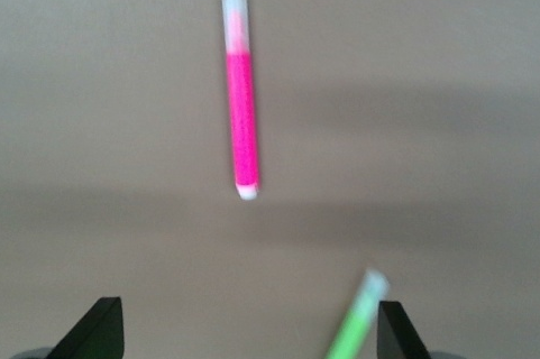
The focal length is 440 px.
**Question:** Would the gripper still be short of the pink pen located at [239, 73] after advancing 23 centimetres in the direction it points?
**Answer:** no

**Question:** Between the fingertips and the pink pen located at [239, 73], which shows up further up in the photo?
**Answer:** the pink pen located at [239, 73]

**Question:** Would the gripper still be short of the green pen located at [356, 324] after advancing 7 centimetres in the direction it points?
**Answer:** yes

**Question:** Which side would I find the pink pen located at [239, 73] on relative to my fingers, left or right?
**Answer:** left

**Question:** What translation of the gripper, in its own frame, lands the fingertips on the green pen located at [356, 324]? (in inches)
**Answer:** right 2.7, down 3.6, forward 6.3

